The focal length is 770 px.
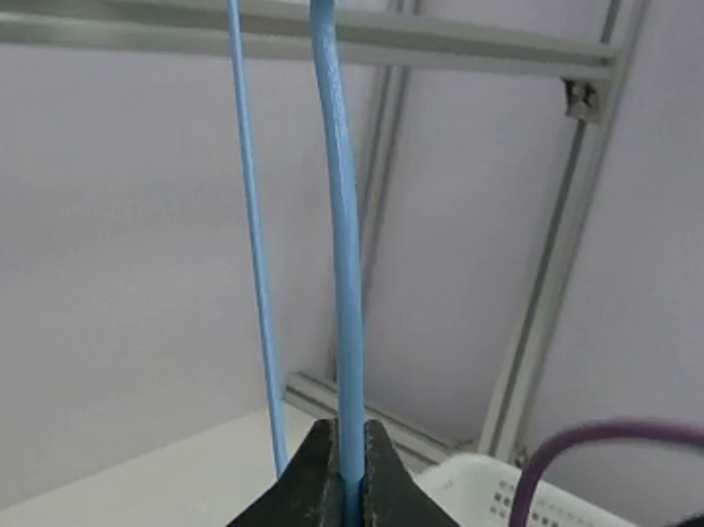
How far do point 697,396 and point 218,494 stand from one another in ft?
1.679

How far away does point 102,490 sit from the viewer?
78.8 centimetres

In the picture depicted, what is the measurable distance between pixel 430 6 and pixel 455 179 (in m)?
0.198

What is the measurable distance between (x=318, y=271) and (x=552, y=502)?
0.430m

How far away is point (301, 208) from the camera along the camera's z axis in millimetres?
942

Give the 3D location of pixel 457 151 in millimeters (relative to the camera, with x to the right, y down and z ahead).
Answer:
(126, -131, 935)

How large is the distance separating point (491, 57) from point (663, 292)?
0.351 metres

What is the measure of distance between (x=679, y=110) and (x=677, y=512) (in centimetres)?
41.5

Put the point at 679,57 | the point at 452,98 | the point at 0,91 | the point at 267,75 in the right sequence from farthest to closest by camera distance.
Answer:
the point at 452,98
the point at 267,75
the point at 679,57
the point at 0,91

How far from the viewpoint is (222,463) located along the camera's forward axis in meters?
0.874

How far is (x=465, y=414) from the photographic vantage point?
0.972 m

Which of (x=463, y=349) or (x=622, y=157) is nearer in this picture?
(x=622, y=157)

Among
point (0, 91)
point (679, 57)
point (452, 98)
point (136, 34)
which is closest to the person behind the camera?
point (136, 34)

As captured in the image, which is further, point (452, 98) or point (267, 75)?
point (452, 98)

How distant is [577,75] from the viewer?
0.673 metres

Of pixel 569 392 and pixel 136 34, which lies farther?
pixel 569 392

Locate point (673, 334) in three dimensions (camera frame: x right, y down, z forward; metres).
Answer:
(0.326, 0.072, 0.774)

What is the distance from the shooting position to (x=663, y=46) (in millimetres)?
743

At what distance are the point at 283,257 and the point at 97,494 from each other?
35.0cm

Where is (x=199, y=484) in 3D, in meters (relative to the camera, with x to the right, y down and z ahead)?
(-0.169, 0.245, 0.824)

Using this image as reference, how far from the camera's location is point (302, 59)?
0.415 metres

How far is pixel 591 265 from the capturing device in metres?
0.818

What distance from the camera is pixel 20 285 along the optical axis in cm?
67.8
